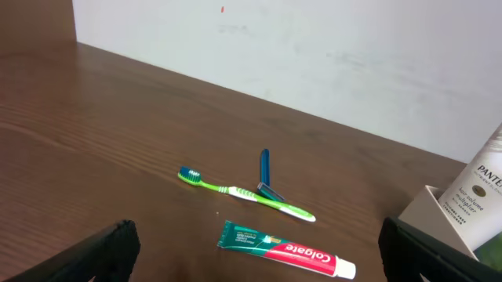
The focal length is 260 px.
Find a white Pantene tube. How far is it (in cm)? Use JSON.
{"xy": [471, 199], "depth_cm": 24.4}
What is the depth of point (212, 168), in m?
0.367
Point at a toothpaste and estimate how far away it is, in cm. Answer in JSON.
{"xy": [241, 239], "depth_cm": 26.8}
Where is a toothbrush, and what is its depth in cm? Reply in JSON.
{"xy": [189, 175], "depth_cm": 32.8}
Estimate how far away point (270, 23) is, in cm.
53.2
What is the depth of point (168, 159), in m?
0.359
